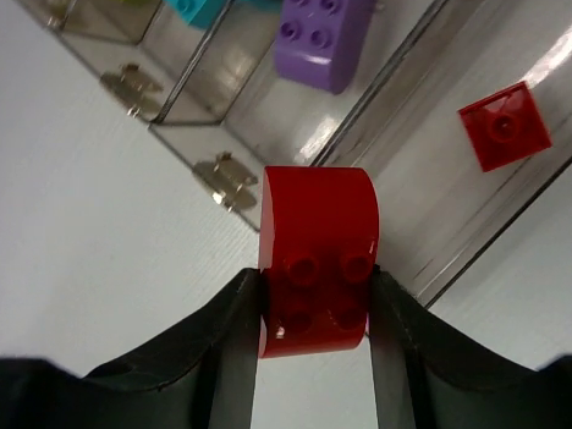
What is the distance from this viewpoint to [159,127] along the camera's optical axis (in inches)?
9.66

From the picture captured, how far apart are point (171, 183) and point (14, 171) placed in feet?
0.50

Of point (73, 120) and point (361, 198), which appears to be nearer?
point (361, 198)

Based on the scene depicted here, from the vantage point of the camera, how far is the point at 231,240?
1.022 feet

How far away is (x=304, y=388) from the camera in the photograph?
30.6 centimetres

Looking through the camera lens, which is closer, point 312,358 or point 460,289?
point 460,289

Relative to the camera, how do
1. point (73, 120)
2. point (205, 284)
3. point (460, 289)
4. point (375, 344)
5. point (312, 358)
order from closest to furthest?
1. point (375, 344)
2. point (460, 289)
3. point (312, 358)
4. point (205, 284)
5. point (73, 120)

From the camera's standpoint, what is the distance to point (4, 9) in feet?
1.19

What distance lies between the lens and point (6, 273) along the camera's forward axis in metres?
0.41

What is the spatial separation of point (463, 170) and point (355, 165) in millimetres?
58

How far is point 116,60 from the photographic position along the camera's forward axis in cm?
28.0

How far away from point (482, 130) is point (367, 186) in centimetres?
9.5

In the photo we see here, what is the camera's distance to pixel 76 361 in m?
0.39

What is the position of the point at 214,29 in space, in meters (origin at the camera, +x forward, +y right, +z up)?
(0.225, -0.033, 0.085)

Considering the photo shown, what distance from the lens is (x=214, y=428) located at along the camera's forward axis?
0.08m

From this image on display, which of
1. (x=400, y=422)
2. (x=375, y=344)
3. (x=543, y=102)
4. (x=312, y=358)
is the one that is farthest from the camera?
(x=312, y=358)

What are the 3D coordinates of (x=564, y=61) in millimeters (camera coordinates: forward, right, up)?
(215, 130, 71)

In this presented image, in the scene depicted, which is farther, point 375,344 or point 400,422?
point 375,344

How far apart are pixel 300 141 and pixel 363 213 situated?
147mm

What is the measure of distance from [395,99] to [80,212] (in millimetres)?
247

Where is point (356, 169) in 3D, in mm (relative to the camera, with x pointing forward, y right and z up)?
(152, 22, 14)

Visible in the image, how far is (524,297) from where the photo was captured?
240 millimetres
